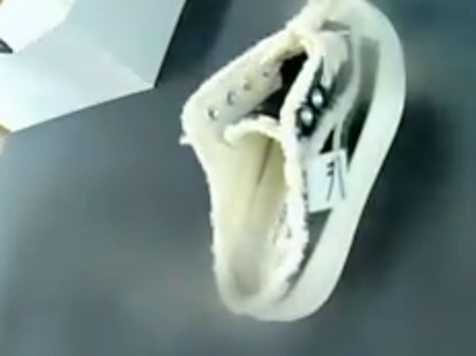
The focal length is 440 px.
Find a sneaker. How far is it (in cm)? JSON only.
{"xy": [295, 167], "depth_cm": 24.4}
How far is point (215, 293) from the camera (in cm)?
34.4
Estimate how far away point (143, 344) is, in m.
0.367
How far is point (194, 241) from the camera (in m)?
0.373
